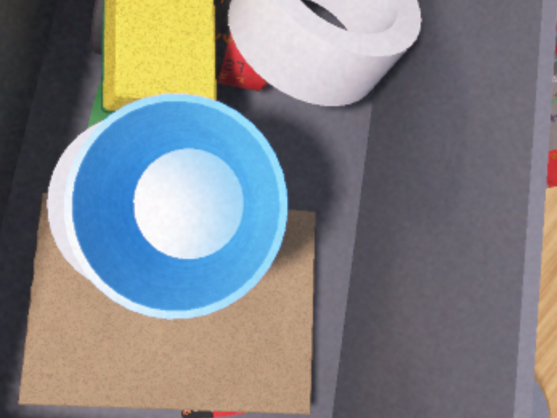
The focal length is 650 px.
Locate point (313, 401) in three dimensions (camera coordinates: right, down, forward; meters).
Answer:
(0.023, 0.130, 0.467)

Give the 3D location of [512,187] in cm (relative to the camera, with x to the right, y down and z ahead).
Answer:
(9.9, -1.0, 28.8)

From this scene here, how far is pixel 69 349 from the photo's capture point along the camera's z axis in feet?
1.342

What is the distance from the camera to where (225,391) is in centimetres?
42.7

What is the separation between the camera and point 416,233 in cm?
37.9

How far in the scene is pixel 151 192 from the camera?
0.342 metres

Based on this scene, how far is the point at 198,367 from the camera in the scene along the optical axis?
1.393 feet

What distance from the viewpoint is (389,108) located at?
0.460m

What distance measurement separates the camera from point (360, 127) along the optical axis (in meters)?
0.496

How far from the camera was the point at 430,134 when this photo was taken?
38.2 cm

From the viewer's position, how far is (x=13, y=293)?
432mm
